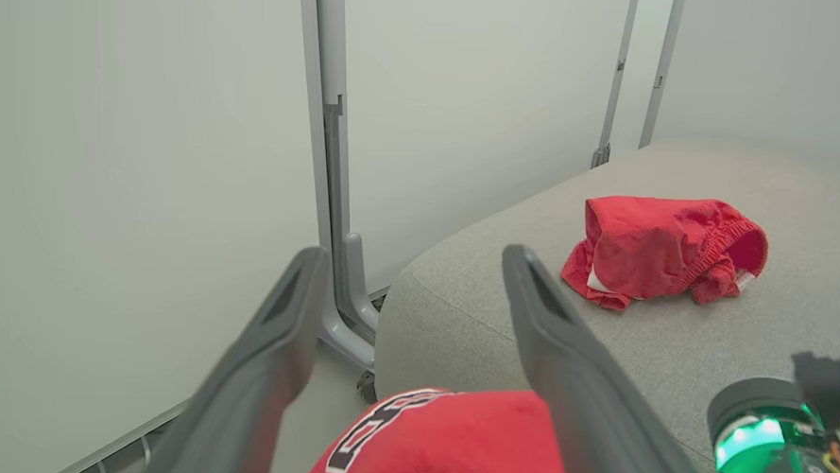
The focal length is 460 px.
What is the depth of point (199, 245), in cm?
65.2
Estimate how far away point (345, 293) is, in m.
0.916
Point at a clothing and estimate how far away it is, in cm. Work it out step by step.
Pixel: (660, 248)
Edges: (663, 295), (667, 200)
Size in pixels = √((667 - 663)² + (295 - 200)²) = 95 px
Actual size ≈ 9.8 cm
Depth = focal length · actual size / size in pixels = 460 · 9.8 / 95 = 47.5 cm
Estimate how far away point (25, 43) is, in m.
0.440
